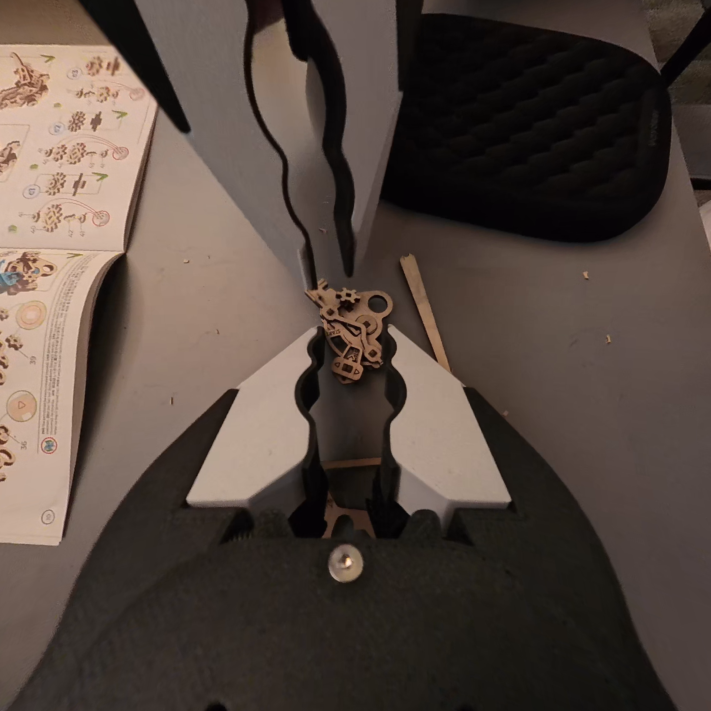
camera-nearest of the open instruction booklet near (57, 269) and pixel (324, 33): Pixel (324, 33).
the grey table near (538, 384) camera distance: 15.2 centimetres.
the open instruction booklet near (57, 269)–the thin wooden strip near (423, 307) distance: 19.3 centimetres.
